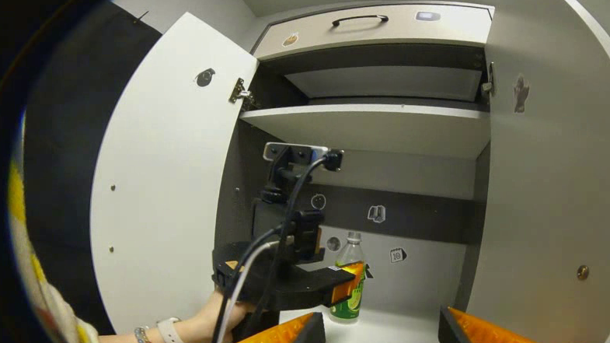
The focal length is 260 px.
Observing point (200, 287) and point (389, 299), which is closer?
point (200, 287)

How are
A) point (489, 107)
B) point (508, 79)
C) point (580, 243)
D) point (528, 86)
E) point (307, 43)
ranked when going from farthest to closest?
1. point (307, 43)
2. point (489, 107)
3. point (508, 79)
4. point (528, 86)
5. point (580, 243)

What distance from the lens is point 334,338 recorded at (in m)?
0.342

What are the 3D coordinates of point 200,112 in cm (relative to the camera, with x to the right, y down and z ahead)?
(-19.2, -12.1, 41.0)

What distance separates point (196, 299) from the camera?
1.263ft

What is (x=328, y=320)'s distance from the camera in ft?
1.354

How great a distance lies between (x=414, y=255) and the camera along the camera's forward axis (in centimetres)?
47.2

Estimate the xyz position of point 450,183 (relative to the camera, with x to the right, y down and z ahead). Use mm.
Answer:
(312, 24, 469)

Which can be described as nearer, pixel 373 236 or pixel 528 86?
pixel 528 86

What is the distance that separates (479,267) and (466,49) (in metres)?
0.394

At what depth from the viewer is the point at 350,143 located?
550 millimetres

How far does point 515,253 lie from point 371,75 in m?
0.501

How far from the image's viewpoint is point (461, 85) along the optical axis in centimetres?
43.7

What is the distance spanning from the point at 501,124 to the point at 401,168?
324 millimetres

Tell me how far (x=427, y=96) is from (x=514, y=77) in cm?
40.2

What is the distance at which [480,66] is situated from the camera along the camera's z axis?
337 mm

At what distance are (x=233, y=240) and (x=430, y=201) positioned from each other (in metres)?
0.438

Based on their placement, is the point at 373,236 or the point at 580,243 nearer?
the point at 580,243

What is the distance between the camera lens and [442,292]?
422 millimetres

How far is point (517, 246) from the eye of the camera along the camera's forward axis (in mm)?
130

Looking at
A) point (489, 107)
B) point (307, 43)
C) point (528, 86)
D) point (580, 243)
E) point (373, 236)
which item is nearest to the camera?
point (580, 243)

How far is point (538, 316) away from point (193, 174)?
47.9cm

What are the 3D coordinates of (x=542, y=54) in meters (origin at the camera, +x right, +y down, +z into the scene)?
(0.155, -0.110, 0.098)
